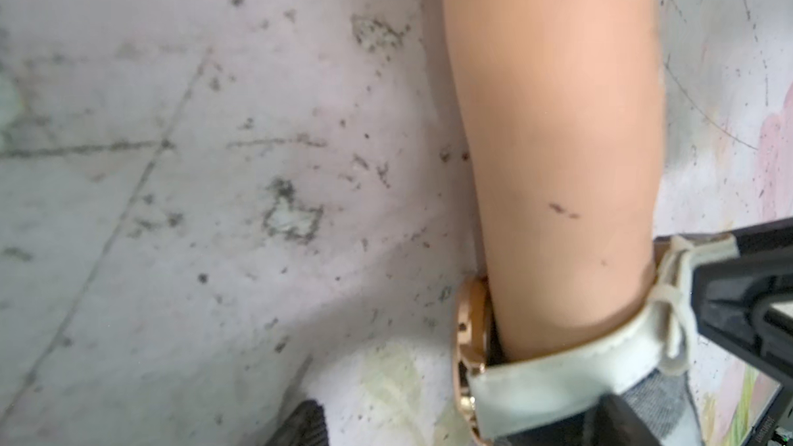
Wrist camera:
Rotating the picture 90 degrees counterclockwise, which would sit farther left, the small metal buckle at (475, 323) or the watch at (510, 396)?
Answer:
the small metal buckle
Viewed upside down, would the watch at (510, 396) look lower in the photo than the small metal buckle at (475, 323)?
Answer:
no
